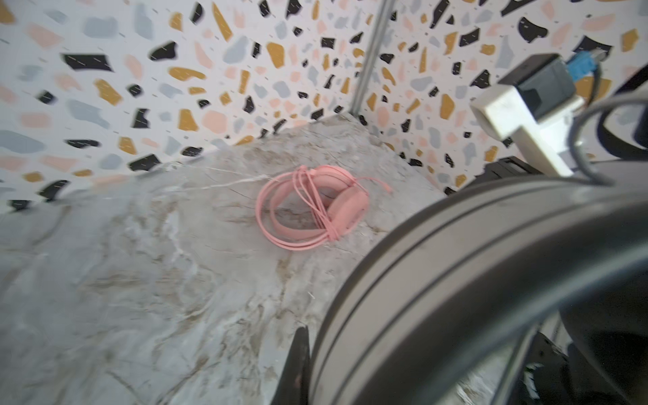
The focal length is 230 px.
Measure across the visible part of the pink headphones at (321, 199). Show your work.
Actual size ≈ 16.1 cm
Opposite edges: (307, 168), (338, 238)
Apparent size = √((338 - 307)² + (238 - 168)²) = 77 px
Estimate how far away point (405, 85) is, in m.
0.690
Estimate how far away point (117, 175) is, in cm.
48.5
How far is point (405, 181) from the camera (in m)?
0.653
